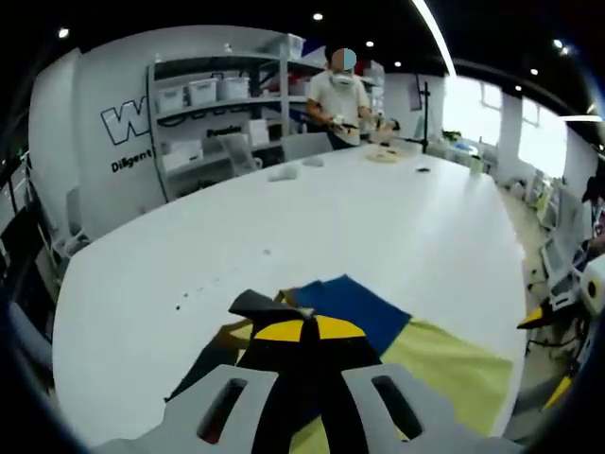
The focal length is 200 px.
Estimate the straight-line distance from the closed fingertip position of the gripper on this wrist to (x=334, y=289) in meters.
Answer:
0.218

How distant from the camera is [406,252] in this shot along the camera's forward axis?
0.413 meters

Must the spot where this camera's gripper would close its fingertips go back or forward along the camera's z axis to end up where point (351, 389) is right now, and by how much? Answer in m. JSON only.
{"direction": "back", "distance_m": 0.080}

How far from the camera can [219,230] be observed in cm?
51.8

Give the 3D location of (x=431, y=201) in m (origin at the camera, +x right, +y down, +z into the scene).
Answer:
(0.459, -0.091, 0.636)

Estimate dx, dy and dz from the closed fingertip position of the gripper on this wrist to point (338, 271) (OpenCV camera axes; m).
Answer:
(0.063, 0.036, 0.251)

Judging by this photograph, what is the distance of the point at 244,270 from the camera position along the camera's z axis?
15.11 inches

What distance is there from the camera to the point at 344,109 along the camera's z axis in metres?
1.359

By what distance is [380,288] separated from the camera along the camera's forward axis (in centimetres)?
33.1

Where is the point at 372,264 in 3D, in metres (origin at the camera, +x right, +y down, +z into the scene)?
(0.133, 0.076, 0.388)

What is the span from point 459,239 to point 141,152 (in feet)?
8.850

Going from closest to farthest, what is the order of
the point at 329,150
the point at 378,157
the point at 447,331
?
the point at 447,331
the point at 378,157
the point at 329,150

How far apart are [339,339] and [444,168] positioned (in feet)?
4.705

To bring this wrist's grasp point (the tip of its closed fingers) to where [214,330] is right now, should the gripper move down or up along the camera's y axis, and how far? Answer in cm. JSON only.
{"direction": "down", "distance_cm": 11.4}

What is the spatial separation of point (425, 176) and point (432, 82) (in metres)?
5.376

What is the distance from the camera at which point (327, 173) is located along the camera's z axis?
2.984ft

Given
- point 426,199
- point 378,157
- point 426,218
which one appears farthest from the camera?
point 378,157

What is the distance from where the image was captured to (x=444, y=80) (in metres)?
3.342

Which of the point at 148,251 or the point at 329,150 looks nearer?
the point at 148,251

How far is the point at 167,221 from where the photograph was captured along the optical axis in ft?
1.882

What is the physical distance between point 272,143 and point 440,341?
7.666 feet

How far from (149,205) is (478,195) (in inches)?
114.97

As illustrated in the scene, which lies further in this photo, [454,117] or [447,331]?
[454,117]

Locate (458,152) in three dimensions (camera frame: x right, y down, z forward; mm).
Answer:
(2186, -1069, 2158)

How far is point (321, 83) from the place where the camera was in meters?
1.287

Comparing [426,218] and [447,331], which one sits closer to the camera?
[447,331]

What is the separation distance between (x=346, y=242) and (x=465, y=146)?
11.545 feet
